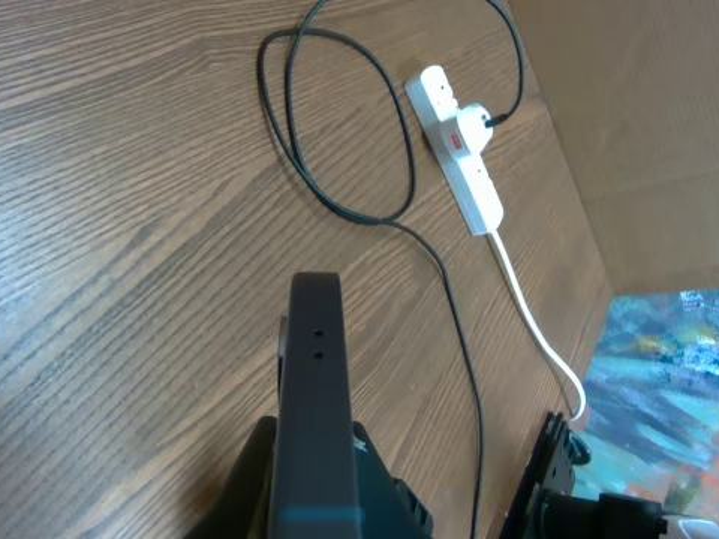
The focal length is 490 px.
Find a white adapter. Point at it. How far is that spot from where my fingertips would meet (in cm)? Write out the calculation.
Where the fingertips would meet: pixel (314, 442), depth ≈ 9.5 cm
White adapter: pixel (459, 134), depth ≈ 52.8 cm
Forward = object depth − fingertip depth = 52.8 − 9.5 = 43.3 cm
Right of the fingertips ≈ 15.3 cm
Down from the fingertips ≈ -18.2 cm
Straight-line distance = √(forward² + right² + down²) = √(43.3² + 15.3² + (-18.2)²) = 49.4 cm
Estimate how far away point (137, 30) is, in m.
0.336
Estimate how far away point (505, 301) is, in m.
0.640
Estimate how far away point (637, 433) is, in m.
1.104
